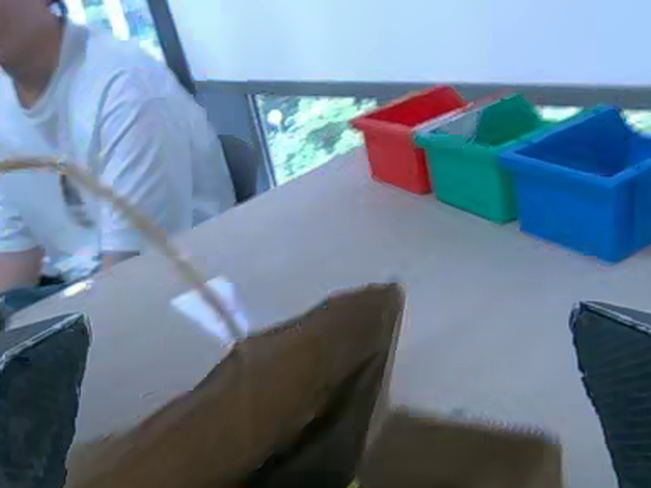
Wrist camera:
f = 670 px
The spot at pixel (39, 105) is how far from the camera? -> Maybe 90.6 centimeters.
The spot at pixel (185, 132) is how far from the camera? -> Maybe 92.9 centimeters.
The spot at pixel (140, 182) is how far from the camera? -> Maybe 88.6 centimeters.
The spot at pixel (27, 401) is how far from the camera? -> Maybe 7.6 centimeters.
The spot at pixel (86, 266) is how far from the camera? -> Maybe 98.6 centimeters.
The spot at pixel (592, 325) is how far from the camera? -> Maybe 10.0 centimeters.
